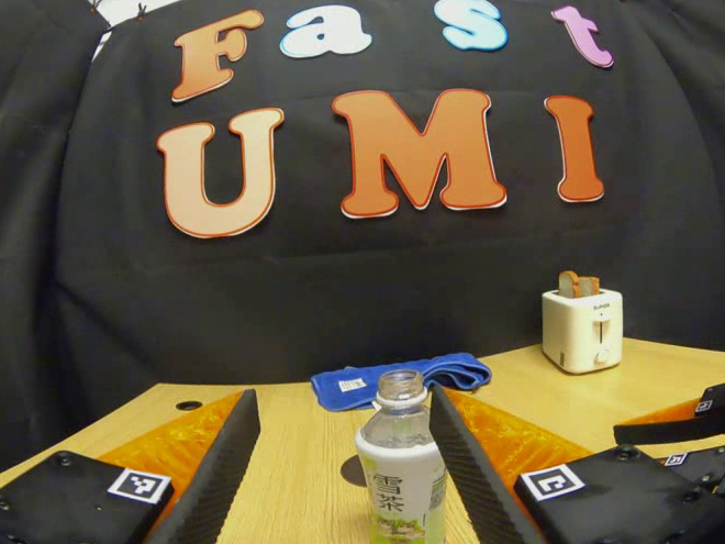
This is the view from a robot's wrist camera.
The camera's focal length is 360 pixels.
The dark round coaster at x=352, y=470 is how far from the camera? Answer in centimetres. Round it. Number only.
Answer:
37
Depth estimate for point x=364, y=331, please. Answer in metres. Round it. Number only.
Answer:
0.70
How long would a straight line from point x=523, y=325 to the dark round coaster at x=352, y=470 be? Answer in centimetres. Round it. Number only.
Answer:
53
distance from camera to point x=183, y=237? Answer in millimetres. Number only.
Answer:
679
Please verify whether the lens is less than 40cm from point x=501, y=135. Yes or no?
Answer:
No
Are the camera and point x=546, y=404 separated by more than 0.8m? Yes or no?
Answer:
No
